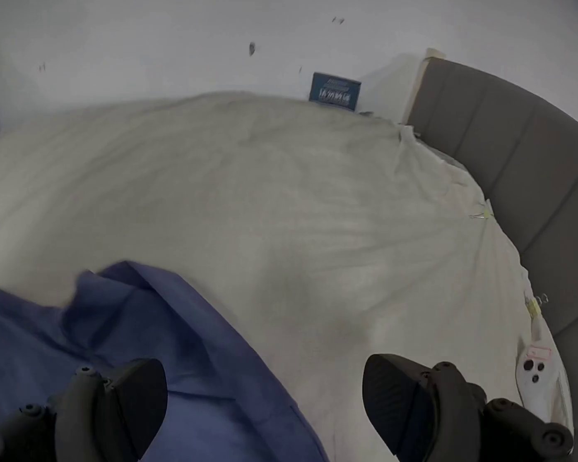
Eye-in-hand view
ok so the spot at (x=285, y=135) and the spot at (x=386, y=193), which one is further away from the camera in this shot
Farther: the spot at (x=285, y=135)

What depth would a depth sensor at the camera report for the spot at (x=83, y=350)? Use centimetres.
14.2 centimetres.

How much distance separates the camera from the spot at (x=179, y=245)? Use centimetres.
About 21.9 centimetres.

